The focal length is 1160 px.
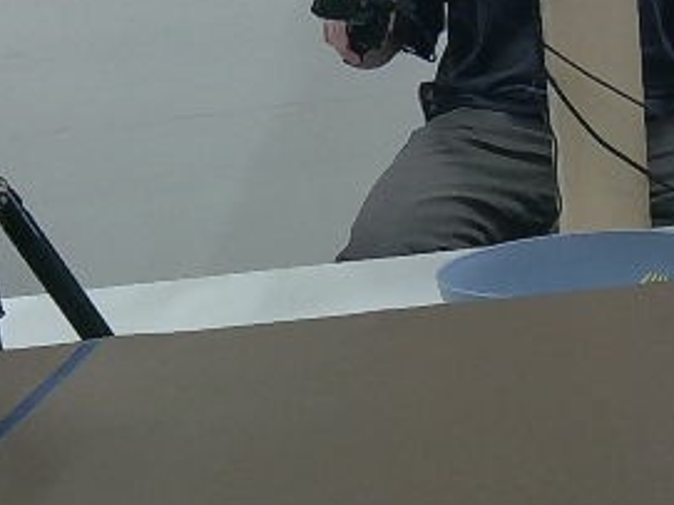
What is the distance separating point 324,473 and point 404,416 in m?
0.064

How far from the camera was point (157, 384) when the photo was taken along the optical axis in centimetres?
59.4

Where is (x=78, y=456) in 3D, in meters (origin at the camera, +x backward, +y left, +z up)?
(-0.499, 0.110, -0.087)

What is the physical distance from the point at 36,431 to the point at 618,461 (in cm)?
27.3

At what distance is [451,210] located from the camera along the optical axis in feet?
4.670

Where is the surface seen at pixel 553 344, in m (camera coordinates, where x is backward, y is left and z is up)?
(-0.572, -0.108, -0.046)

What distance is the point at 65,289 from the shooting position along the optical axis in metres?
0.908

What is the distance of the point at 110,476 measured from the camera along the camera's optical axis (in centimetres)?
47.0

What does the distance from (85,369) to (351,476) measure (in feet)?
0.824

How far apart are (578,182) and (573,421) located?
81.2cm

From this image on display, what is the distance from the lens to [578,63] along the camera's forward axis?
1.229 m

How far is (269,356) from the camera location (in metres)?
0.614

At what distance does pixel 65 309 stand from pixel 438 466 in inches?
21.41

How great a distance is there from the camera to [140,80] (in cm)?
255.4

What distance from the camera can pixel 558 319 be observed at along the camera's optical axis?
24.07 inches

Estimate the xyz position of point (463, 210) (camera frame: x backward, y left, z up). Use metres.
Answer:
(-1.426, -0.156, 0.052)

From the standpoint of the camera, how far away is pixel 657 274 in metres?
0.820

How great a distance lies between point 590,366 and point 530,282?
0.312 m
